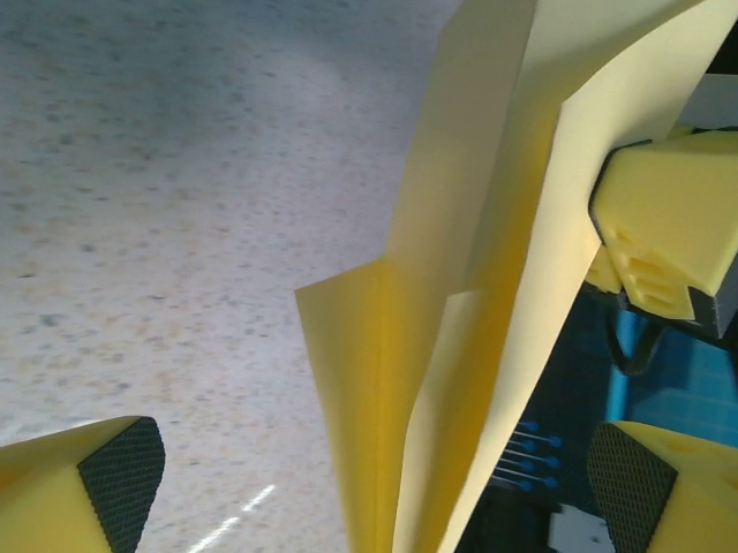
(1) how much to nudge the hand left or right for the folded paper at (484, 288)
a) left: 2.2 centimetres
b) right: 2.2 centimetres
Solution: b
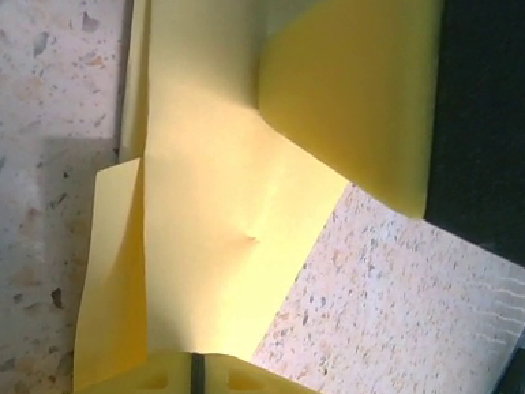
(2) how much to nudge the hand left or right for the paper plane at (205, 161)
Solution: right: 0.1 centimetres
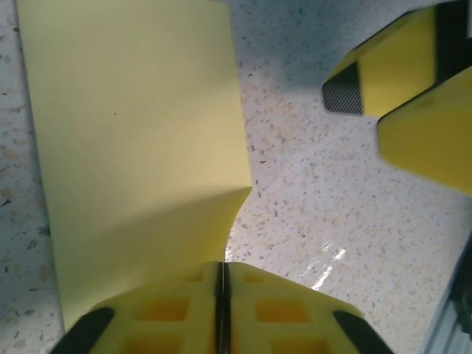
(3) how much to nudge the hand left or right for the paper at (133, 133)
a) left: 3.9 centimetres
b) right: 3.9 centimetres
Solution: a
